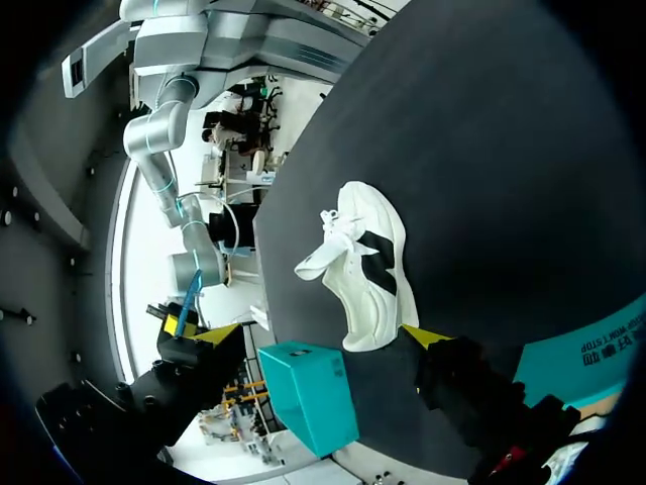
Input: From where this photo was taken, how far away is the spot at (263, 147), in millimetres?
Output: Around 3304 mm.
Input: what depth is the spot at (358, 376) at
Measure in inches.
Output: The depth is 17.2 in.
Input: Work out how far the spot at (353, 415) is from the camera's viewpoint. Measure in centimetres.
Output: About 44.1 cm from the camera.
